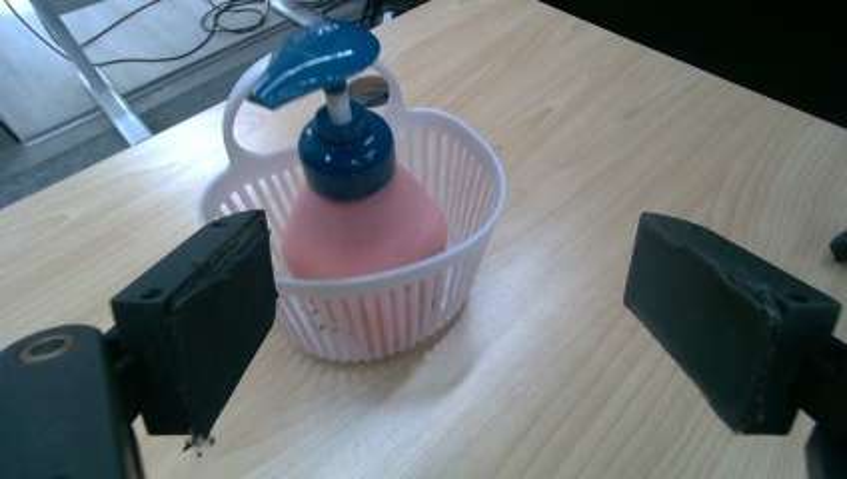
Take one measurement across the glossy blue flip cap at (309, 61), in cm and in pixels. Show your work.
Actual span ≈ 3.6 cm
Edges: (264, 75), (375, 42)
Apparent span = sqrt((375 - 264)^2 + (75 - 42)^2) = 116 px
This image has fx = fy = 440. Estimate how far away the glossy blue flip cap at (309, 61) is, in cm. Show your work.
Distance = focal length * actual span / apparent span = 440 * 3.6 / 116 = 13.7 cm
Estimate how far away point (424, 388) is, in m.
0.240
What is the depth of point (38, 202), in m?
0.326
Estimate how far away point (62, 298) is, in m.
0.277
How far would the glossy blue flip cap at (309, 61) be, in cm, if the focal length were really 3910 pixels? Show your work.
Distance = focal length * actual span / apparent span = 3910 * 3.6 / 116 = 121.3 cm
